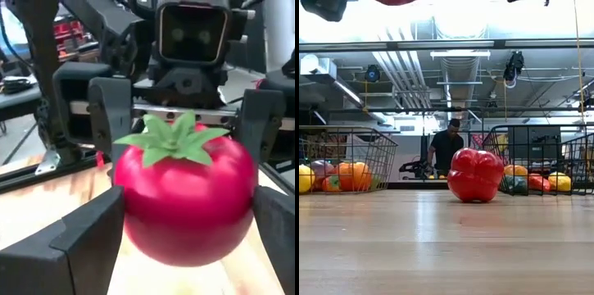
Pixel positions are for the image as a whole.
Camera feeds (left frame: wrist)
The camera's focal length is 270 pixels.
Prompt: Gripper needs to face the tomato located at (185, 193). What's the shift across and up/down? Reply in plain English.
Response: Aiming the tool tip at the tomato located at (185, 193) without moving forward requires 3mm left and 6mm up.

Prompt: How much distance separates the camera from the tomato located at (185, 193)? Reply in plain English.
Response: The estimated depth of the tomato located at (185, 193) from the camera is 99mm.

